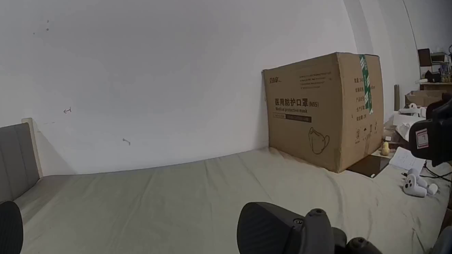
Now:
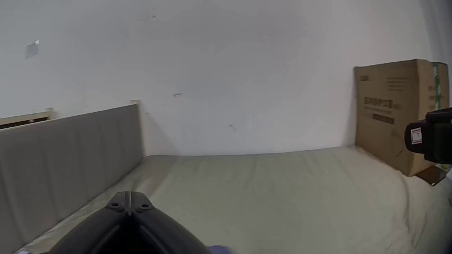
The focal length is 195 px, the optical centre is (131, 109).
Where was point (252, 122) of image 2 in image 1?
[148, 134]
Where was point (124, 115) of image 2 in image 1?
[10, 134]
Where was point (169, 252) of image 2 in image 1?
on the gripper
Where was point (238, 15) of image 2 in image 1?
[131, 25]
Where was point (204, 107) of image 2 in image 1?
[95, 122]
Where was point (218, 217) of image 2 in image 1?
[90, 242]
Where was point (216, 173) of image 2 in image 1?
[105, 191]
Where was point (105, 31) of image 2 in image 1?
[1, 46]
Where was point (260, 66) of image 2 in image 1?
[153, 76]
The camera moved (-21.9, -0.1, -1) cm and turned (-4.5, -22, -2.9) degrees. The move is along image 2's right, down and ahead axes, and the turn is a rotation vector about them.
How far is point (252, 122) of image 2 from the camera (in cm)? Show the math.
Same point in image 1: (148, 134)
Lens distortion: too large to triangulate
Depth by eye ≈ 102.0 cm
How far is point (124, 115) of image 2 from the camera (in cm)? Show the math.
Same point in image 1: (10, 134)
Lens distortion: too large to triangulate
Depth by eye ≈ 106.5 cm
